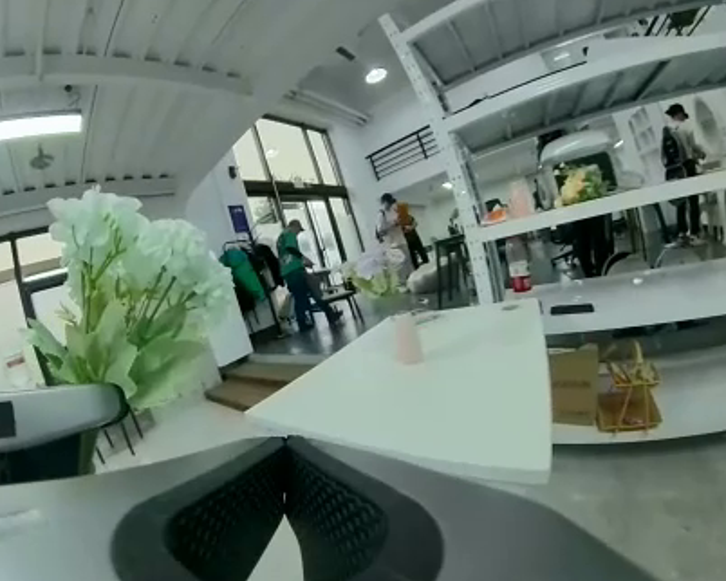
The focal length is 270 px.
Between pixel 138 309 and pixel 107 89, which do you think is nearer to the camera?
pixel 138 309

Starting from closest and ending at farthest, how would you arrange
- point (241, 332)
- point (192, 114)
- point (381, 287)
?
point (381, 287), point (192, 114), point (241, 332)

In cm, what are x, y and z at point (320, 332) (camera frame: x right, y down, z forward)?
(-53.7, 54.9, 349.1)

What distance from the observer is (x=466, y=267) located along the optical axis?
3388mm

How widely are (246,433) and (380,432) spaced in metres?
1.928

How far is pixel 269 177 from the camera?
484.1 centimetres

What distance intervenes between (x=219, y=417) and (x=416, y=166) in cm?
665.9

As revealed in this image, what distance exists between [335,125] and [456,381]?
24.343 feet

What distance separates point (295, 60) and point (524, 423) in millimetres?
2609

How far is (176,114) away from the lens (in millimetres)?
1981

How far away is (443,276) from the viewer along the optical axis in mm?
3228

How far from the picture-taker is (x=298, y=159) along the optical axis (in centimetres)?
564.3

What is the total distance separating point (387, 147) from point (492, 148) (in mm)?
6111

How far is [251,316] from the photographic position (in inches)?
139.85

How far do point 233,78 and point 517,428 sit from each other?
2.842 metres

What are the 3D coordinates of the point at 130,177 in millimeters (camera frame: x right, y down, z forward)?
(-2816, -1518, 2527)

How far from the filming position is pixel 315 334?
349.4cm

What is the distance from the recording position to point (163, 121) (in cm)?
197.6

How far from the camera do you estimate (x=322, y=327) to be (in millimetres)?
3761

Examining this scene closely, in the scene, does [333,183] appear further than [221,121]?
Yes

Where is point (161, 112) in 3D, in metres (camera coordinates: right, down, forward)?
(-1.749, -1.730, 1.854)

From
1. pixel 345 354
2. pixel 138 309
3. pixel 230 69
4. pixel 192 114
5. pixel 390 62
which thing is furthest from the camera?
pixel 390 62

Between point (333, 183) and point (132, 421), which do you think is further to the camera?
point (333, 183)
